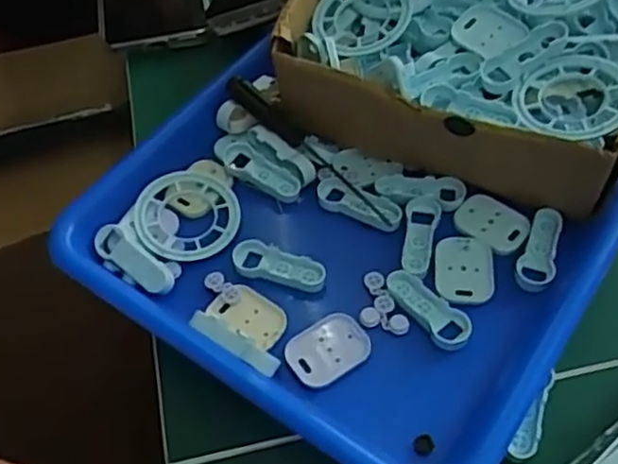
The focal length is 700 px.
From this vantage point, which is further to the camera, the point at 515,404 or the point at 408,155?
the point at 408,155

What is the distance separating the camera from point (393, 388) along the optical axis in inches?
13.20

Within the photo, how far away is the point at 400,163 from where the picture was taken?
40.8 centimetres

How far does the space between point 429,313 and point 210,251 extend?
12.3 cm

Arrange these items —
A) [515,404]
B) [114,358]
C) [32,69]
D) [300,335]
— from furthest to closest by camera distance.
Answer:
1. [32,69]
2. [114,358]
3. [300,335]
4. [515,404]

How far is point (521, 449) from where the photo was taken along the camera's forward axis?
31.2 centimetres

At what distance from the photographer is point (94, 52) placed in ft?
2.580

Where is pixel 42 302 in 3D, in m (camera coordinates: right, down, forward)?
(-0.190, 0.051, 0.505)

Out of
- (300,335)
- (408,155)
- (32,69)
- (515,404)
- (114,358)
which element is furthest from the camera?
(32,69)

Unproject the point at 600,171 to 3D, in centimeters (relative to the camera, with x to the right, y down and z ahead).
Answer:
(13.8, -2.9, 33.3)

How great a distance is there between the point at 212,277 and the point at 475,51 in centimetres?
18.5

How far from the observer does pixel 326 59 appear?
1.247ft

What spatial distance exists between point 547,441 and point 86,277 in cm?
23.6

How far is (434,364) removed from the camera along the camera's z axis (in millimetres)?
344

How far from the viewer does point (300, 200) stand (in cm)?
40.7

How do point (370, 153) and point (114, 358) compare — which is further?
point (114, 358)

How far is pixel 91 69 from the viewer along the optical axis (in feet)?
2.529

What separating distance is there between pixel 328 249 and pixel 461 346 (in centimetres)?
9.1

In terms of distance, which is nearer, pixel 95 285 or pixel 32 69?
pixel 95 285

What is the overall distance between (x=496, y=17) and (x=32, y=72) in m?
0.584

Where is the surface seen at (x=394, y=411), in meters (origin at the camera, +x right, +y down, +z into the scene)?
(0.040, 0.083, 0.326)

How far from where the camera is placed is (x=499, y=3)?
38.4 centimetres

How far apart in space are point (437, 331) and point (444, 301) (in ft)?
0.049
